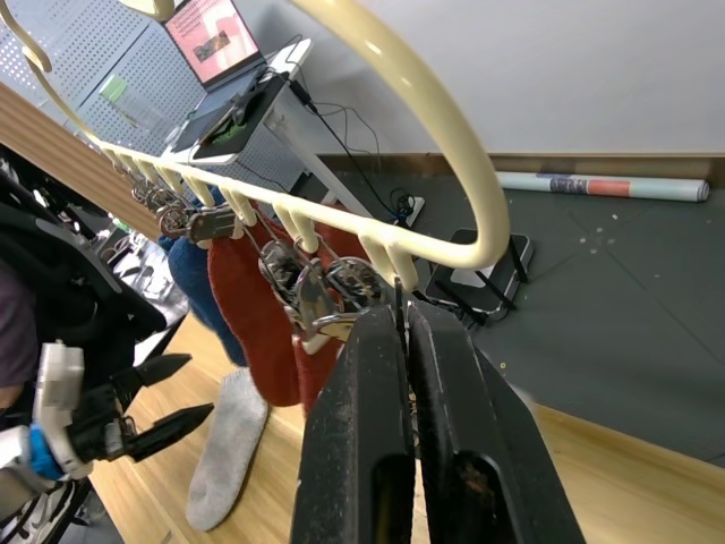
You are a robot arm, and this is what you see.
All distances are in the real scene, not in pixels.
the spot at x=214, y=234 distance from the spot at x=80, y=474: 12.6 in
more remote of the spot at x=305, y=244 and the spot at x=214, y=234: The spot at x=214, y=234
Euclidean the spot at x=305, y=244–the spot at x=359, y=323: 2.1 in
